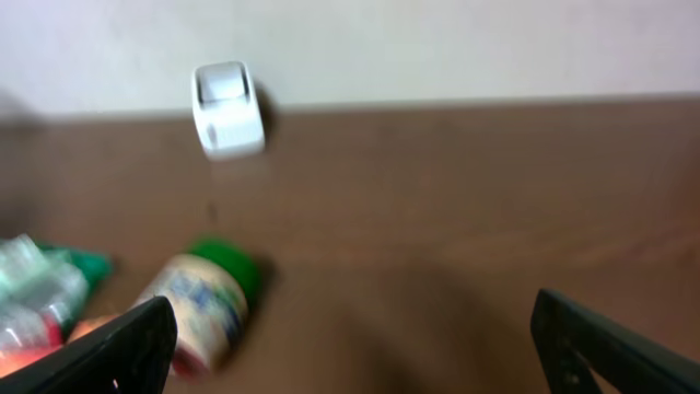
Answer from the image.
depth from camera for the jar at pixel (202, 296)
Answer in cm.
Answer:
Estimated at 24.5 cm.
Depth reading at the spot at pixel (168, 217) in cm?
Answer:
Estimated at 40.8 cm.
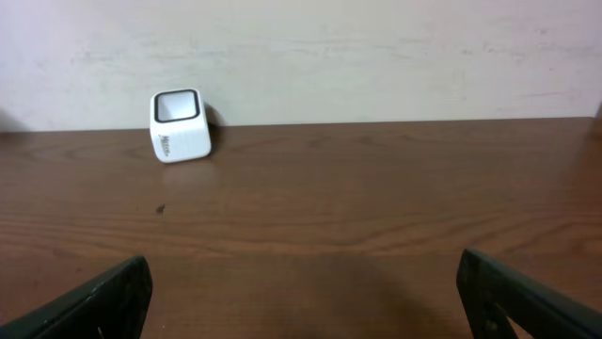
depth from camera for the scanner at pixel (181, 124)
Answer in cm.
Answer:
Estimated at 47.6 cm.
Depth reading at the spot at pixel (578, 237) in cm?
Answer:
Estimated at 31.6 cm.
